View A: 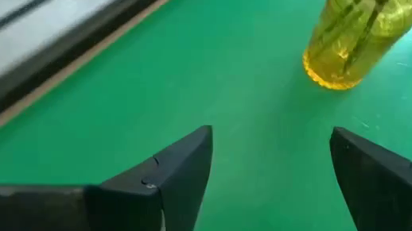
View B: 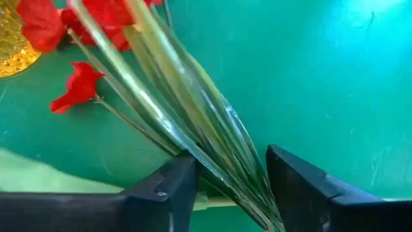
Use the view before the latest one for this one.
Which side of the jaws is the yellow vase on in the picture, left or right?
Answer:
Right
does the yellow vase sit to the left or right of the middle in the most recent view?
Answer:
Left
